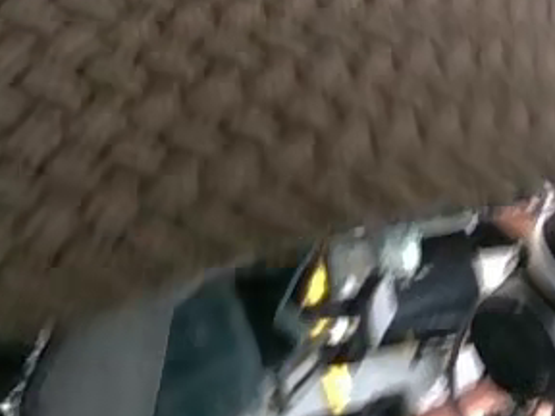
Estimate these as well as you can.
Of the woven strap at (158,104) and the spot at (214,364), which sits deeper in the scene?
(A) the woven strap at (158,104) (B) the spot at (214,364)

B

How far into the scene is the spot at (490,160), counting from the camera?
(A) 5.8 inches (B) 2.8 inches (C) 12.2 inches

B

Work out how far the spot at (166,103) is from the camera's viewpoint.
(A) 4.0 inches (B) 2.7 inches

B

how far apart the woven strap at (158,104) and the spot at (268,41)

0.4 inches

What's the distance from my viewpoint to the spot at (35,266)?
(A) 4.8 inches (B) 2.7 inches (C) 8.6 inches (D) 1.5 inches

B

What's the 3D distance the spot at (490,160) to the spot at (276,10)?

1.0 inches

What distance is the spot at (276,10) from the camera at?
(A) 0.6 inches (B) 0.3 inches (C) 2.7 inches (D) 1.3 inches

C

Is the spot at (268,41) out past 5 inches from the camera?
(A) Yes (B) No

B

